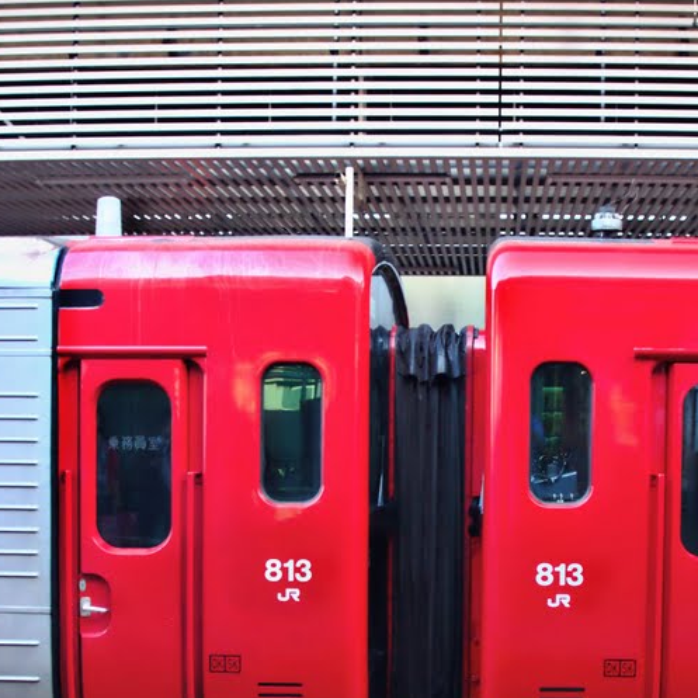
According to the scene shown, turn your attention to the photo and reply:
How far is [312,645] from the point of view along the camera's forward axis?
4.23 meters

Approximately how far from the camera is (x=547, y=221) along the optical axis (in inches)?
329

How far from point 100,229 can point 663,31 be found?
4.57 m

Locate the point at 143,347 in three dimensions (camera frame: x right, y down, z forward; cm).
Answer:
(-89, 1, 453)

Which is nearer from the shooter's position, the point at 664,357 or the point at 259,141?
the point at 664,357

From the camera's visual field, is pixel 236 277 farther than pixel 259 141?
No

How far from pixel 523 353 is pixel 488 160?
125 inches

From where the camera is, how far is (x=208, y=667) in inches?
170

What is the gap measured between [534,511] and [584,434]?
41cm

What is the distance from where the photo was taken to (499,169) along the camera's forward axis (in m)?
7.32

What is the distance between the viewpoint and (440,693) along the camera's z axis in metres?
4.84

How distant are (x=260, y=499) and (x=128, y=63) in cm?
505

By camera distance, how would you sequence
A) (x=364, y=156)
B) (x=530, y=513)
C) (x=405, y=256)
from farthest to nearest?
(x=405, y=256) > (x=364, y=156) > (x=530, y=513)

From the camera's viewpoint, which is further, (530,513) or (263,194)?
(263,194)

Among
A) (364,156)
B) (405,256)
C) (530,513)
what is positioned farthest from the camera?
(405,256)

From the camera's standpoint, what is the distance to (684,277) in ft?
14.2

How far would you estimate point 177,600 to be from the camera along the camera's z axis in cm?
438

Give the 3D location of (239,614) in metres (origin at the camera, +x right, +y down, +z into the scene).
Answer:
(-0.48, 1.16, 4.30)

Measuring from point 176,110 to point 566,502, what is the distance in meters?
5.27

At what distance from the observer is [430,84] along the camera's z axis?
774 centimetres

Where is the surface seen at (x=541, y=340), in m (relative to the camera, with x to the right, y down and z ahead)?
(0.83, -0.03, 4.31)

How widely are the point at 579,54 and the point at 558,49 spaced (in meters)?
0.17

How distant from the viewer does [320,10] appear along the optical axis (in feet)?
26.8
